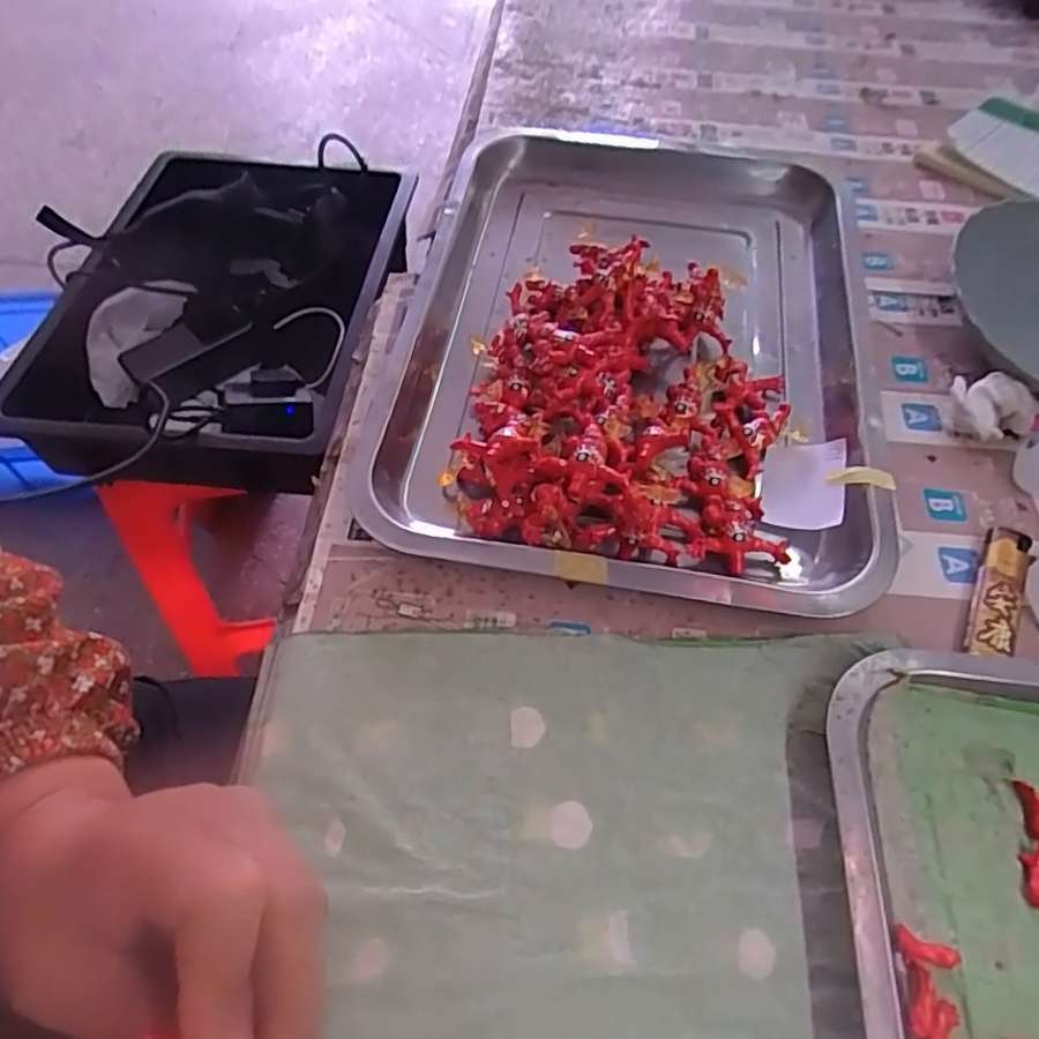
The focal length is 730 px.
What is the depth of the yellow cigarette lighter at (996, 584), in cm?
34.1
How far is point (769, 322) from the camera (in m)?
0.40
